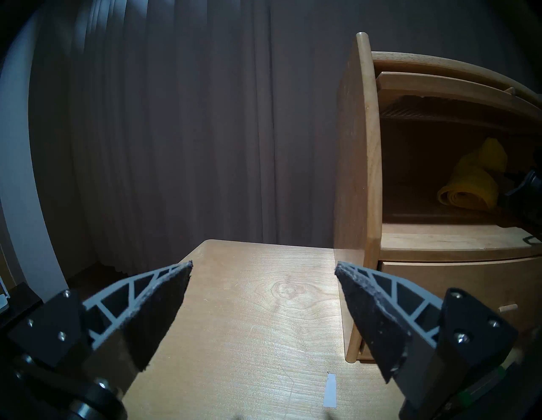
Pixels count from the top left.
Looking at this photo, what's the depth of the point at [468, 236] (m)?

0.201 meters from the camera.

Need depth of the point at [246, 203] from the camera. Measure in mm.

1148 millimeters from the camera.

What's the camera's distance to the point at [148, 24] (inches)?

I'd estimate 40.2 inches.

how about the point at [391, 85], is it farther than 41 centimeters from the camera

no

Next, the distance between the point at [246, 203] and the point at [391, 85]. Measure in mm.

Roughly 989 millimeters.

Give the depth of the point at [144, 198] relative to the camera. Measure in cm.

About 131.7 centimeters from the camera.

